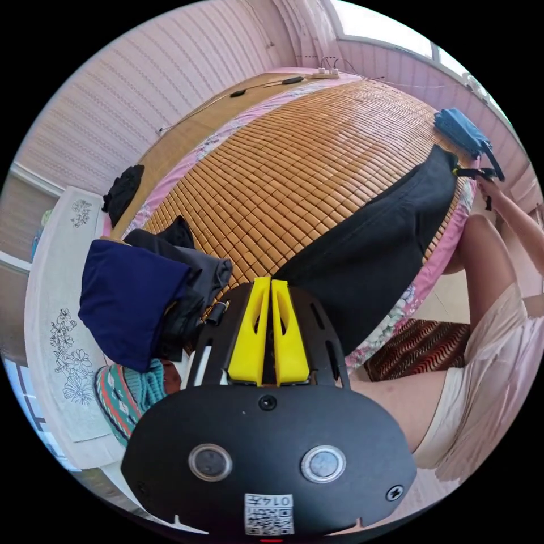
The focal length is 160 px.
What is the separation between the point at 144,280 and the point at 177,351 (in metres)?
0.206

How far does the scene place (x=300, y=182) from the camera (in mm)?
410

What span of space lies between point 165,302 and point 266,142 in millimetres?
633

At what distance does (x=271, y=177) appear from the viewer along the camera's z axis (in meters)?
0.442

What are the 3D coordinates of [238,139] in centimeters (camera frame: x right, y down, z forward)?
(-15.7, -61.1, 53.7)

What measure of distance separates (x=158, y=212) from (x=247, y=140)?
50.3cm

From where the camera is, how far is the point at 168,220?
1.786 ft

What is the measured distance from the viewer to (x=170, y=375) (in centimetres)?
28.2

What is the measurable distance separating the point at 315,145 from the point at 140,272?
626 mm

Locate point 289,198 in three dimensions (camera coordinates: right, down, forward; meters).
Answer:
(0.044, -0.219, 0.409)

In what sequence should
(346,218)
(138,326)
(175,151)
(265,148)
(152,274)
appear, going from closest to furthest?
(138,326)
(152,274)
(346,218)
(265,148)
(175,151)

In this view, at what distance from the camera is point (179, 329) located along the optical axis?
1.000 ft

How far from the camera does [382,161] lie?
35.1 centimetres

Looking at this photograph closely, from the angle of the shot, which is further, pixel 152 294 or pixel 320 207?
pixel 320 207

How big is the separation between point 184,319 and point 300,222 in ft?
1.181

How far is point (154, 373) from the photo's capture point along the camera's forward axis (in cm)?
24.1

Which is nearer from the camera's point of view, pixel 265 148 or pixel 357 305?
pixel 357 305

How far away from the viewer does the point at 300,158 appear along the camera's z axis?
43.0 cm

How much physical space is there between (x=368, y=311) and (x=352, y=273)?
0.088m

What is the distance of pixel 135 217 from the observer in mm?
681

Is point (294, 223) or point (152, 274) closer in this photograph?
point (152, 274)

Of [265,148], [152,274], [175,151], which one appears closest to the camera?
[152,274]

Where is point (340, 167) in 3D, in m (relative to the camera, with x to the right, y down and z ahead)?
(0.202, -0.331, 0.389)
